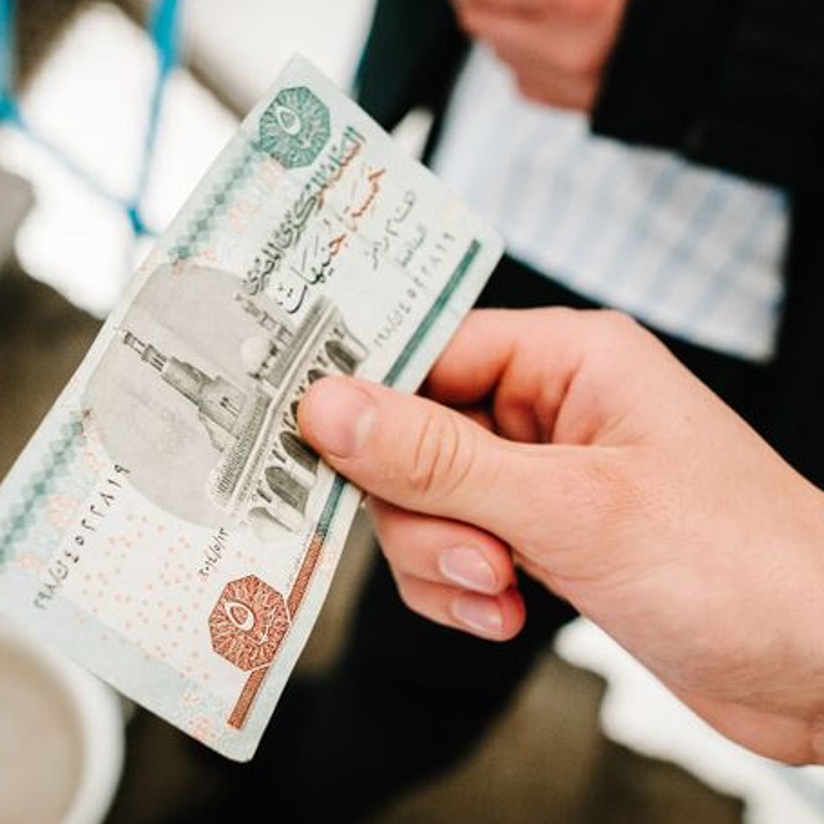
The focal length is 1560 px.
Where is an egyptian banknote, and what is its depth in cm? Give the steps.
Position in the image: (210, 417)
Edges: (102, 678), (373, 124)
Size in the image = sqrt((373 - 102)^2 + (678 - 124)^2) = 617 px
True size ≈ 13.6 cm
Depth = focal length * true size / size in the image = 1560 * 13.6 / 617 = 34.4 cm
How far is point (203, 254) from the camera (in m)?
0.336
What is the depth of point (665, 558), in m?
0.343
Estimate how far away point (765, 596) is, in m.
0.344
